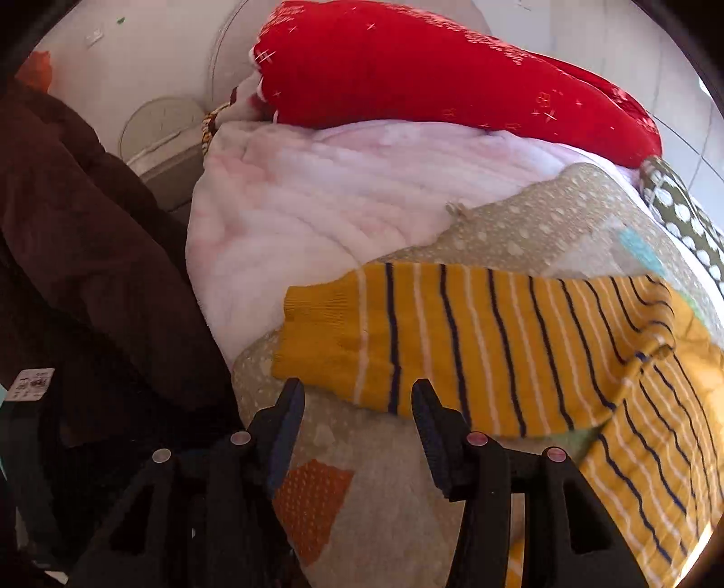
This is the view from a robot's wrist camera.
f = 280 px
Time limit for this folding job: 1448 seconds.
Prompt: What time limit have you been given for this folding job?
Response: 1448 seconds

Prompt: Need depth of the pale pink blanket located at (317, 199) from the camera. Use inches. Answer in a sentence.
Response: The distance between the lens and the pale pink blanket located at (317, 199) is 10.8 inches.

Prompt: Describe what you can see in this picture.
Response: A mustard-yellow garment with dark and pale stripes lies on a patterned beige cover, with a pale pink blanket and a red patterned fabric bundle behind it, dark brown fabric on the left and black gripper fingers in front.

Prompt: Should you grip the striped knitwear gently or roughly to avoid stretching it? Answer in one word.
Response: Gently

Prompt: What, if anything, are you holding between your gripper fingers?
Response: Nothing, the gripper is empty

